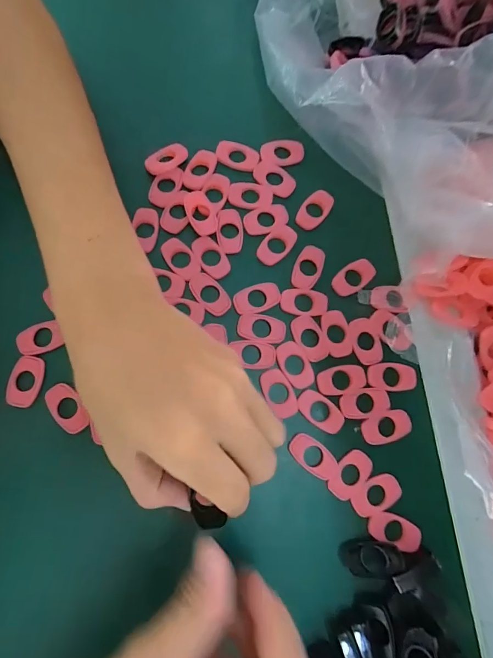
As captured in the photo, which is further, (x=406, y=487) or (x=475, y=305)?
(x=475, y=305)

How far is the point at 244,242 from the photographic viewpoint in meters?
0.253

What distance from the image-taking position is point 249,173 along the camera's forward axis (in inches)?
10.34

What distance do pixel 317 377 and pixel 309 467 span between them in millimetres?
58

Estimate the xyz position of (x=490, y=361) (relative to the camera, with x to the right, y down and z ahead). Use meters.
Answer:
(0.169, 0.023, 0.251)

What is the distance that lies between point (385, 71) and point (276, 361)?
0.192 m

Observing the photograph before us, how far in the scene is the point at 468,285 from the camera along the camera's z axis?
24.6 cm

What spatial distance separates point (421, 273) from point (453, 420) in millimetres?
97

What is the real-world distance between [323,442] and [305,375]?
4.4cm

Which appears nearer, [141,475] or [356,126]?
[141,475]

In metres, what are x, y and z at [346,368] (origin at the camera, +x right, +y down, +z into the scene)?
(0.067, 0.027, 0.237)

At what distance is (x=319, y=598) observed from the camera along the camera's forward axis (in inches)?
8.19

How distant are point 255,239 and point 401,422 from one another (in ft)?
0.523

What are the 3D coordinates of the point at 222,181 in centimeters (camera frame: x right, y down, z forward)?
(-1.8, -10.6, 25.6)

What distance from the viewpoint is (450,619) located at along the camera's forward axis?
0.201 m

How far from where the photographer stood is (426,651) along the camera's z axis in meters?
0.190

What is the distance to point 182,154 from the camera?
0.837ft

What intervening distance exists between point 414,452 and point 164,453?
6.96 inches

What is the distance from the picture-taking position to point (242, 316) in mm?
238

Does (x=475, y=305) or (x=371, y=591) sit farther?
(x=475, y=305)

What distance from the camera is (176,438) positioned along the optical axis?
13.1 cm
